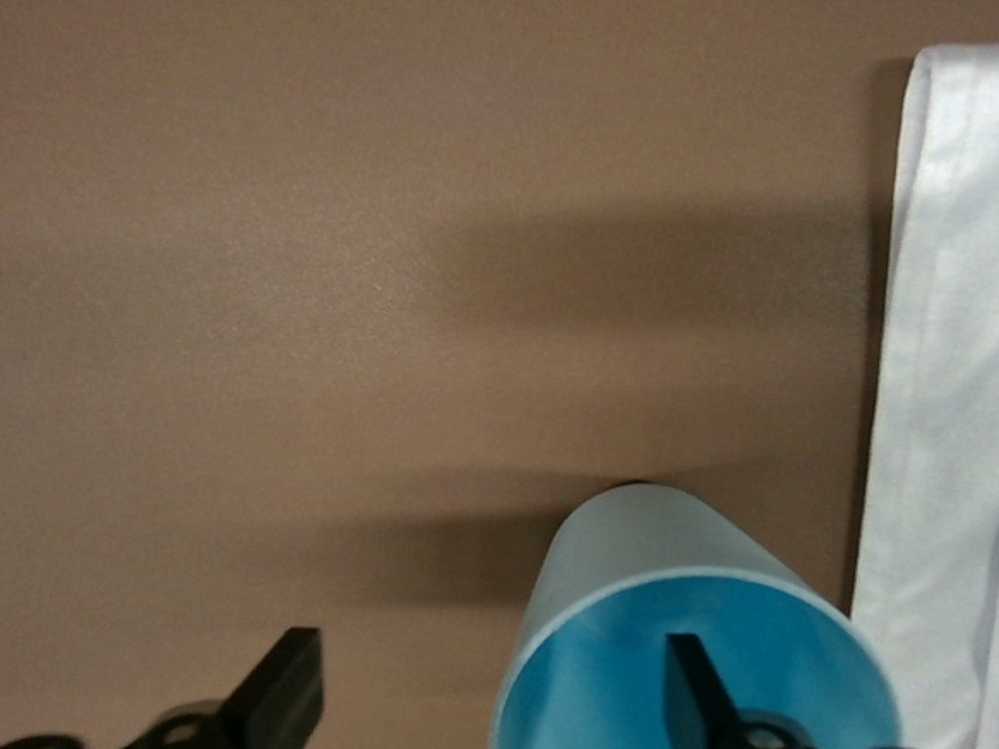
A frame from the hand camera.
The Euclidean distance from the gripper fingertips to the blue cup near (667, 566) is 7 cm.
